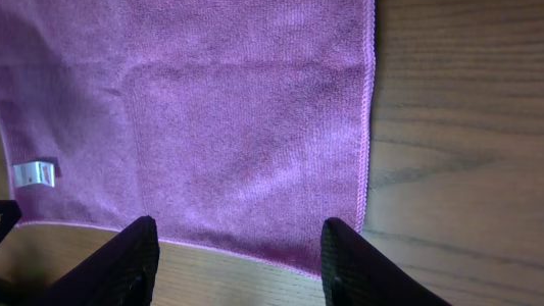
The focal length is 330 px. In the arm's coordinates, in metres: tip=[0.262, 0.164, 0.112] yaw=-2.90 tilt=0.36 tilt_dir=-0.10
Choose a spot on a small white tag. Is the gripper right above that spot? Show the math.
Small white tag: at (34, 172)
Going straight down, the gripper lands at: (303, 120)
Offset right in the image ≈ -0.242 m
Offset up in the image ≈ -0.078 m
Image right, in the arm's axes = (cos(yaw), sin(yaw)) = (cos(-2.90), sin(-2.90)) = (-0.971, -0.239)
Image up, in the arm's axes = (-sin(yaw), cos(yaw)) = (0.239, -0.971)
Move = offset right * image right + offset up * image up = -0.242 * (-0.971, -0.239) + (-0.078) * (0.239, -0.971) = (0.216, 0.134) m
Target = tip + move = (0.262, 0.164) + (0.216, 0.134) = (0.478, 0.298) m
Distance to move = sqrt(0.216^2 + 0.134^2) = 0.254 m
Lined up (within 0.02 m)? 0.254 >= 0.02, so no
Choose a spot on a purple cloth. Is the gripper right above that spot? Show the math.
Purple cloth: at (175, 50)
Going straight down, the gripper lands at: (303, 120)
Offset right in the image ≈ -0.089 m
Offset up in the image ≈ 0.039 m
Image right, in the arm's axes = (cos(yaw), sin(yaw)) = (cos(-2.90), sin(-2.90)) = (-0.971, -0.239)
Image up, in the arm's axes = (-sin(yaw), cos(yaw)) = (0.239, -0.971)
Move = offset right * image right + offset up * image up = -0.089 * (-0.971, -0.239) + 0.039 * (0.239, -0.971) = (0.096, -0.017) m
Target = tip + move = (0.262, 0.164) + (0.096, -0.017) = (0.358, 0.147) m
Distance to move = sqrt(0.096^2 + (-0.017)^2) = 0.097 m
Lined up (within 0.02 m)? 0.097 >= 0.02, so no
